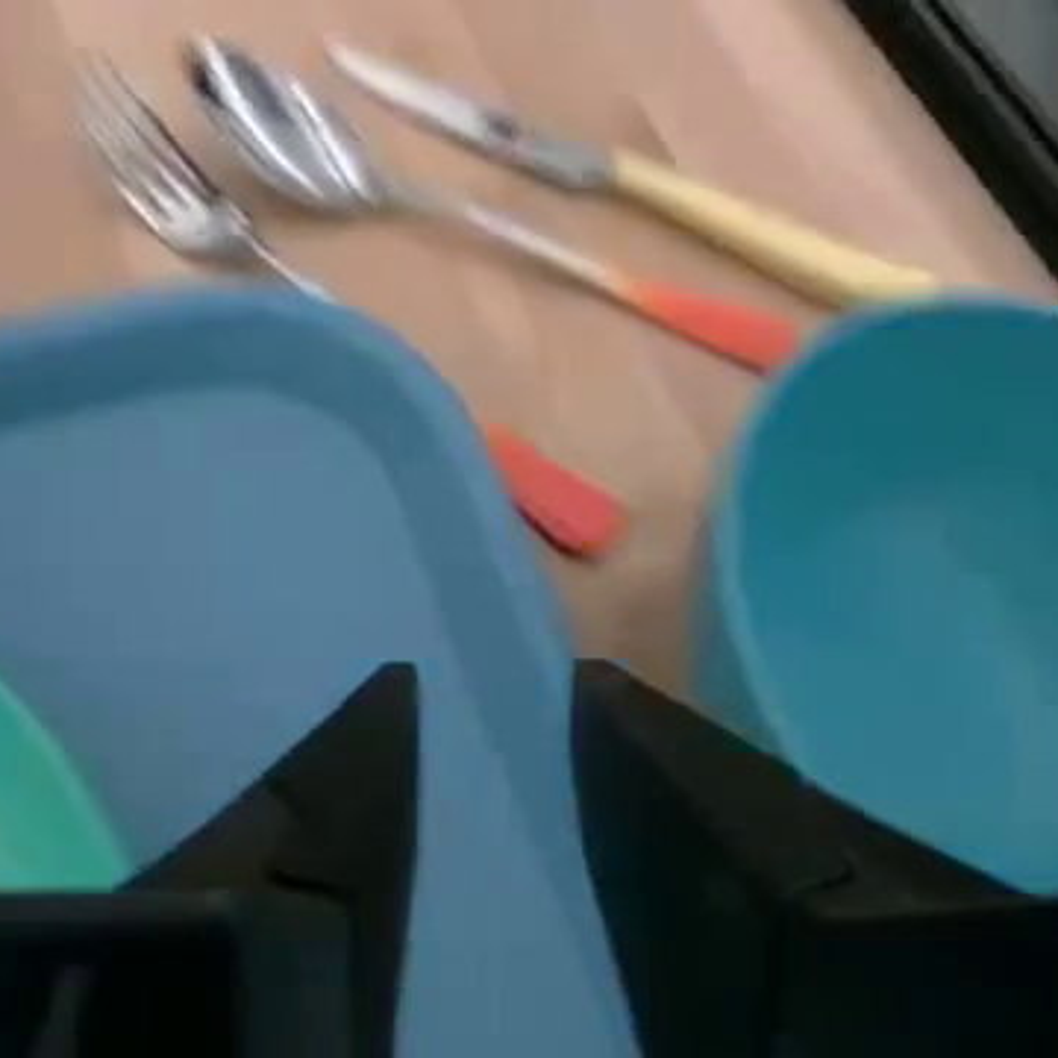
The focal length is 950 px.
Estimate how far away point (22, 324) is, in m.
0.24
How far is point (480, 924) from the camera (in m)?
0.21
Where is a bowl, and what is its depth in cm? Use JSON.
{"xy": [1018, 612], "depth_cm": 24.8}
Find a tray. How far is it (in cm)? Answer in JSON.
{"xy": [163, 483], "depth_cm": 24.9}
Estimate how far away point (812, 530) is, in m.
0.24
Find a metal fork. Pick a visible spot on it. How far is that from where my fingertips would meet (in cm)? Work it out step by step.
Where the fingertips would meet: at (491, 694), depth: about 10.9 cm
Metal fork: at (189, 210), depth: about 28.6 cm
Forward = object depth - fingertip depth = 28.6 - 10.9 = 17.7 cm
Right of the fingertips: about -7.4 cm
Down from the fingertips: about -11.6 cm
Straight-line distance = sqrt(forward^2 + right^2 + down^2) = sqrt(17.7^2 + (-7.4)^2 + (-11.6)^2) = 22.4 cm
